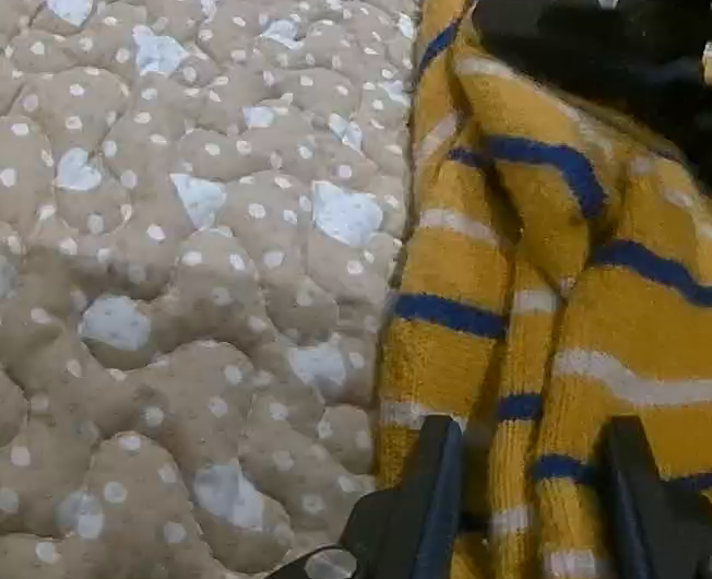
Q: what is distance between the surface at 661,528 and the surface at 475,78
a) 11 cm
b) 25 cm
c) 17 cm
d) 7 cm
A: a) 11 cm
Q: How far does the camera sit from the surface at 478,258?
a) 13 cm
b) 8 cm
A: a) 13 cm
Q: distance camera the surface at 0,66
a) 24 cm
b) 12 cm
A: b) 12 cm
